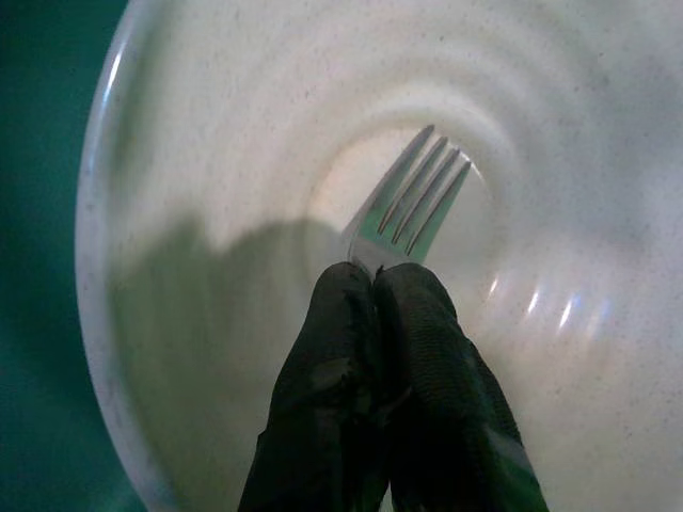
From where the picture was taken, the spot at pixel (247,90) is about 10 cm away.
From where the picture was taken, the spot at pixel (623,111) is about 12 cm away.
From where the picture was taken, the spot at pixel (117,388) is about 8 cm away.
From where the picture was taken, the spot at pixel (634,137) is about 12 cm away.
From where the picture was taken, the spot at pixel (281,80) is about 11 cm away.
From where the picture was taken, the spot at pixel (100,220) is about 8 cm away.
